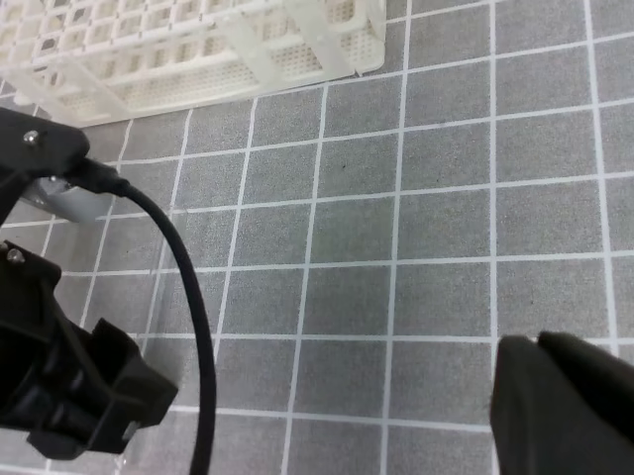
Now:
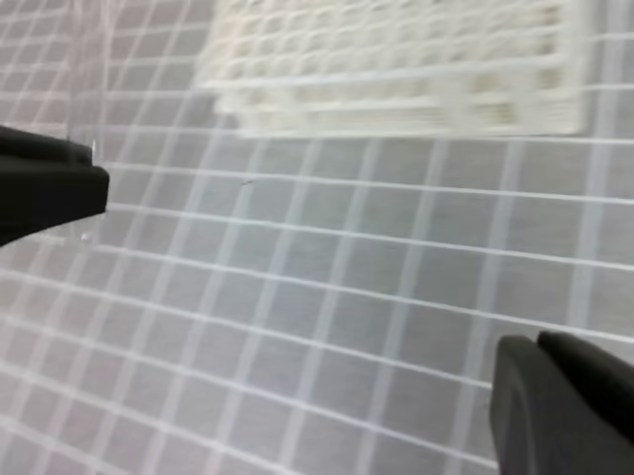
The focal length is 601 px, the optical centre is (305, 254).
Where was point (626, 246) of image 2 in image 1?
[443, 170]
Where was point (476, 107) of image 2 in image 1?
[282, 56]
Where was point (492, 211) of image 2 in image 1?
[314, 160]
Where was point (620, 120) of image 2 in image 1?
[423, 48]
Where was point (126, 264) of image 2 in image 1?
out of view
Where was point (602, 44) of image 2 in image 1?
out of view
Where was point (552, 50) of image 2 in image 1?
out of view
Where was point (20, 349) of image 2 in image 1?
out of view
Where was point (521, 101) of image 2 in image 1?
[319, 39]
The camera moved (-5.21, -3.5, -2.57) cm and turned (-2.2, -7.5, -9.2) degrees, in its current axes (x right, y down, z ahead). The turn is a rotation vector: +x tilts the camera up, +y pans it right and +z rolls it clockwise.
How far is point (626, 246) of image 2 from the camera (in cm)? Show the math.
Same point in image 1: (443, 170)
Lens distortion: small
With the camera's turn undone = (443, 170) rotated by (2.2, 7.5, 9.2) degrees = (544, 173)
Shift in x = 544 - 626 = -82 px
Pixels from centre = 544 - 305 = 239 px
Depth = (focal length * move right - pixels from centre * move ahead) / shift = (601 * (-5.21) - 239 * (-2.57)) / (-82) = (-3131.21 - (-614.23)) / (-82) = -2516.98 / (-82) = 30.7 cm
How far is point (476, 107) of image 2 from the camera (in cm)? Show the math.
Same point in image 1: (282, 56)
Lens distortion: small
With the camera's turn undone = (282, 56) rotated by (2.2, 7.5, 9.2) degrees = (395, 34)
Shift in x = 395 - 476 = -81 px
Pixels from centre = 395 - 305 = 90 px
Depth = (focal length * move right - pixels from centre * move ahead) / shift = (601 * (-5.21) - 90 * (-2.57)) / (-81) = (-3131.21 - (-231.3)) / (-81) = -2899.91 / (-81) = 35.8 cm
